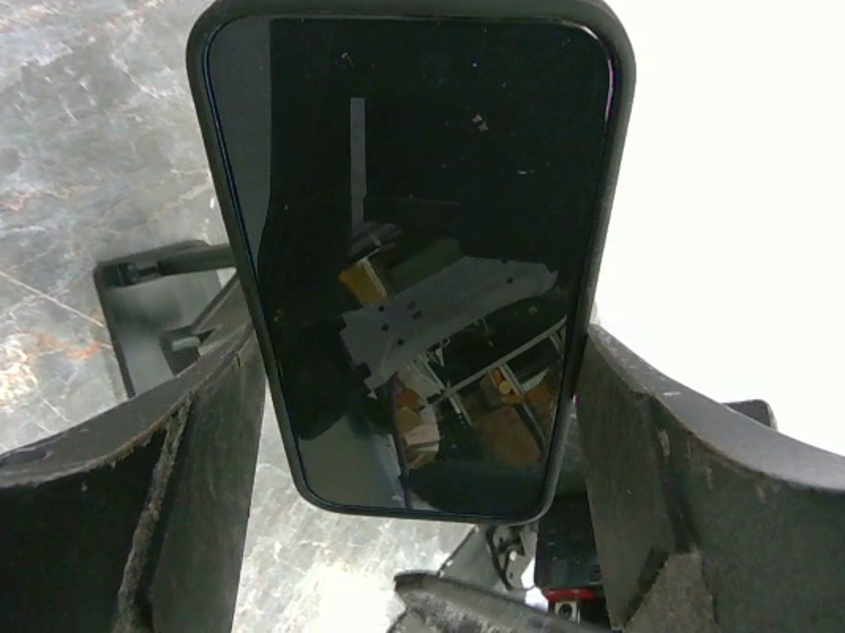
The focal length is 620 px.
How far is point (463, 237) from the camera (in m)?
0.116
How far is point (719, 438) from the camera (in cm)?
7.9
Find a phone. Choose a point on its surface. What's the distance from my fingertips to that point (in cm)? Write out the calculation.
Where the fingertips would meet: at (425, 333), depth ≈ 14.9 cm
Phone: at (414, 136), depth ≈ 10.4 cm
Forward = object depth - fingertip depth = 10.4 - 14.9 = -4.5 cm
Right of the fingertips ≈ -0.1 cm
Down from the fingertips ≈ -3.9 cm
Straight-line distance = √(forward² + right² + down²) = √((-4.5)² + (-0.1)² + (-3.9)²) = 6.0 cm
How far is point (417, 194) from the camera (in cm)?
11.1
